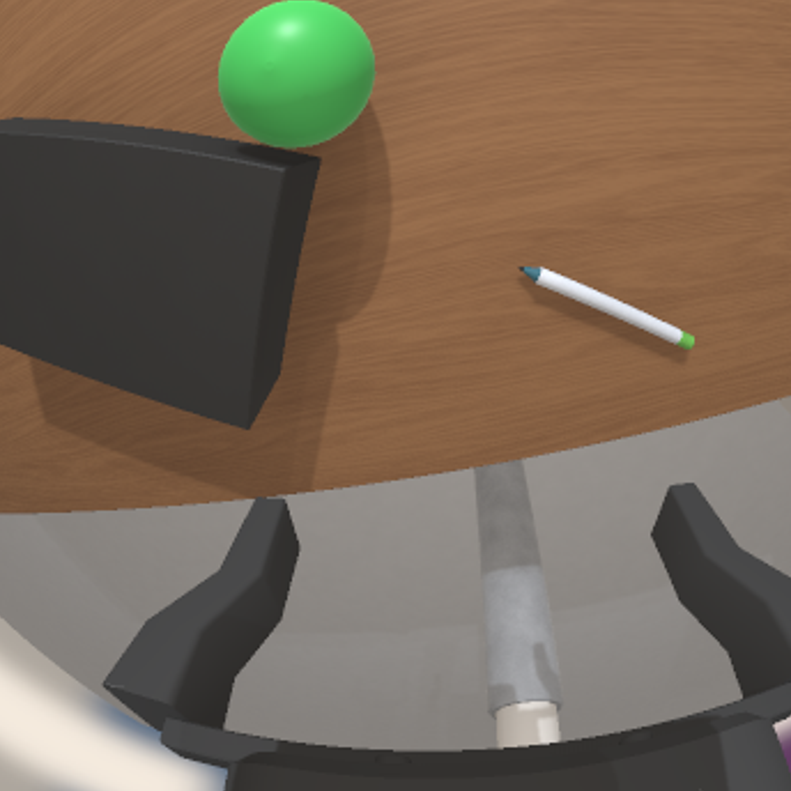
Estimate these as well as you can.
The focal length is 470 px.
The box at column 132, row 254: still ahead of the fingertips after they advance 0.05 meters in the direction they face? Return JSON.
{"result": true}
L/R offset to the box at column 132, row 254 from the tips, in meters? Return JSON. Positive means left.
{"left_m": 0.128}
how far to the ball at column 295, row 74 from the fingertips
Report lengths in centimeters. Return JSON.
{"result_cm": 13.8}
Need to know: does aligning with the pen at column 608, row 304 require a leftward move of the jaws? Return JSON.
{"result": false}
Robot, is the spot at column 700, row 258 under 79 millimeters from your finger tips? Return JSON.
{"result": false}
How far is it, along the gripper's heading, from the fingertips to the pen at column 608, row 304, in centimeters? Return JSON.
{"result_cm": 11.6}
